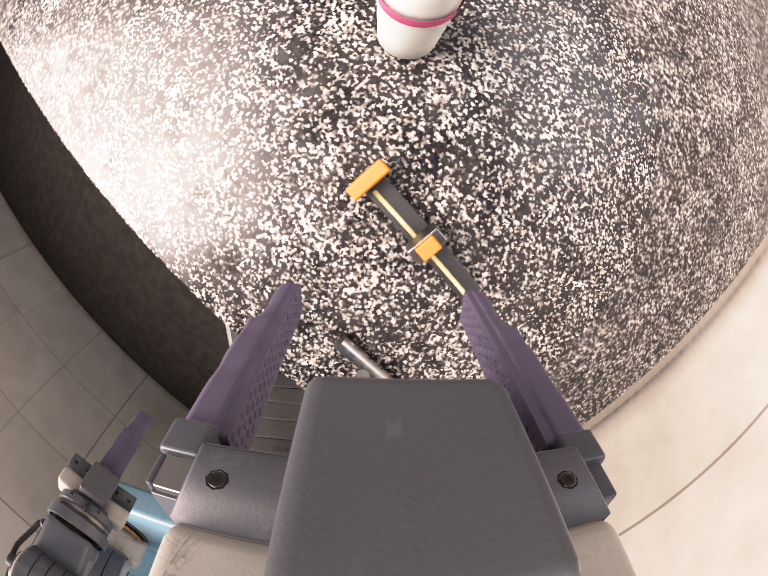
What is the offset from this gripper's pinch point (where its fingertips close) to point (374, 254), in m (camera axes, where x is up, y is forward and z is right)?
(0.043, 0.190, -0.009)

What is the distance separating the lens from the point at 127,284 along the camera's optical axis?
1.259 meters

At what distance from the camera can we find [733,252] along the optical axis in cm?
36.4

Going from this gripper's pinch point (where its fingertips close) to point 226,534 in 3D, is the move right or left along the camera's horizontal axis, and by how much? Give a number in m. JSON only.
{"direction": "left", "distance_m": 0.025}

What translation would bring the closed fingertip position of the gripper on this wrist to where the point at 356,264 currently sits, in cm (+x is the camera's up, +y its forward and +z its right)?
(3.2, 19.4, -2.9)

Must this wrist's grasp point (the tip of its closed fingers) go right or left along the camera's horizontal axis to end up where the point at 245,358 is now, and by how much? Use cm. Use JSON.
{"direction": "left", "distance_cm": 4.4}

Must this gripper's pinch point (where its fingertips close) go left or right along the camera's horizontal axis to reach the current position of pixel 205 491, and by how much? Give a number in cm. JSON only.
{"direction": "left", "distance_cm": 3.1}

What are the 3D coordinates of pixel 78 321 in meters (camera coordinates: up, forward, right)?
(-0.173, 1.232, -1.576)

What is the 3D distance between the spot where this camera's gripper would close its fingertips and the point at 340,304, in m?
0.218

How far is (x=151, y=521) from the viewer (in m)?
0.308

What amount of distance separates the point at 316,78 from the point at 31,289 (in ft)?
6.175

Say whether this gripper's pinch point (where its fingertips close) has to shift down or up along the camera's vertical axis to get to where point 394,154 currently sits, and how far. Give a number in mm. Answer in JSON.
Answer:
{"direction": "up", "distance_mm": 140}

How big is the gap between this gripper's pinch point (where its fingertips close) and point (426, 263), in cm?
20.4

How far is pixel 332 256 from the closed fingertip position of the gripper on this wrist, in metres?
0.201

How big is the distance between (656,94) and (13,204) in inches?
101.86

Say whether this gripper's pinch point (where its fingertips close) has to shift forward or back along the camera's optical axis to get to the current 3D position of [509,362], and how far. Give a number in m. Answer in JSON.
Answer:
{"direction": "back", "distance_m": 0.059}

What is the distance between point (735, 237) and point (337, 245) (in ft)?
2.174

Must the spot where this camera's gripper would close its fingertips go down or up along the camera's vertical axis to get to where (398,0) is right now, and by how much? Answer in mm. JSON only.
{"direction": "up", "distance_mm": 192}

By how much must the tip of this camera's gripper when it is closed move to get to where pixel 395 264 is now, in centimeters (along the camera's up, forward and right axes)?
(3.2, 19.5, 1.3)

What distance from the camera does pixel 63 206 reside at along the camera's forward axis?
1086 millimetres
